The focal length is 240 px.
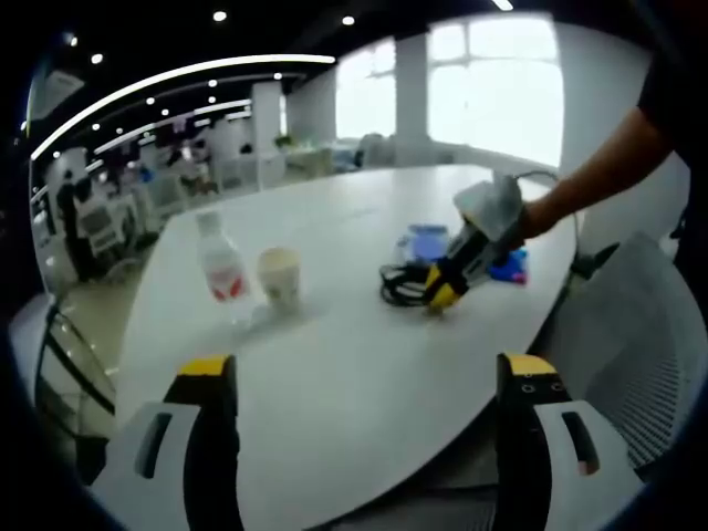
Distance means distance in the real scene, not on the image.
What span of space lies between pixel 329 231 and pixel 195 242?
40.6 centimetres

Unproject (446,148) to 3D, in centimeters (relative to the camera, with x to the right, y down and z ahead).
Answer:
(102.4, -137.2, 255.2)

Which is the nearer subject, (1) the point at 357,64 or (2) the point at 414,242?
(2) the point at 414,242

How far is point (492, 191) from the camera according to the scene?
0.732 ft

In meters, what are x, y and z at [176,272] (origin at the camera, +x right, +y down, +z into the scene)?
(-0.443, 0.030, 0.428)

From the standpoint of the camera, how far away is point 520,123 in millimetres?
1726

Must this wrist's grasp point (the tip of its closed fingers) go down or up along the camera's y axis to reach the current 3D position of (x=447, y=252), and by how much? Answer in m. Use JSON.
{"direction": "up", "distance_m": 0.061}

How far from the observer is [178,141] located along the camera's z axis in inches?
79.41

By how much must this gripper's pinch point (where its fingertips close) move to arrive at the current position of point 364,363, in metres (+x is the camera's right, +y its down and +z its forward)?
(0.004, 0.074, 0.140)

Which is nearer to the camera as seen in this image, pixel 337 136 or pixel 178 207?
pixel 178 207

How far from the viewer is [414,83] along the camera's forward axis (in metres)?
2.482

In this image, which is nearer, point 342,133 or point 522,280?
point 522,280

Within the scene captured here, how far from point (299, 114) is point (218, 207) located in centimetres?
553.0

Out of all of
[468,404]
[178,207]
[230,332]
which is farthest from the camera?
[178,207]

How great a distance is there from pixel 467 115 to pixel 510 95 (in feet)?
2.064

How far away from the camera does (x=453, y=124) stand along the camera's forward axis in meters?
2.386

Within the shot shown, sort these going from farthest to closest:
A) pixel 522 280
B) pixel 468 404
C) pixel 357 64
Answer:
pixel 357 64 → pixel 522 280 → pixel 468 404

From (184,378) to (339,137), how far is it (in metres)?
4.993

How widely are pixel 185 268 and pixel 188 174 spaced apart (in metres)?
2.082

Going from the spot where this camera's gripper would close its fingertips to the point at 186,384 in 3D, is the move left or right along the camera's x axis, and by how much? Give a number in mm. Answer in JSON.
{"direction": "left", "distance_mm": 71}

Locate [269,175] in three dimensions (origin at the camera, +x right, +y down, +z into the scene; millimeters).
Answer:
(-1277, -1149, 2876)

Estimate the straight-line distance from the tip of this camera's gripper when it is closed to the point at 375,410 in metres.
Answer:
0.137

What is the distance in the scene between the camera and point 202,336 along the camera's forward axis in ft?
0.926

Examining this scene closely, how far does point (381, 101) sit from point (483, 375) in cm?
405.3

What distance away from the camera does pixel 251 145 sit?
188.88 inches

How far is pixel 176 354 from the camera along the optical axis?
0.243 metres

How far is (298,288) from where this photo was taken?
338 mm
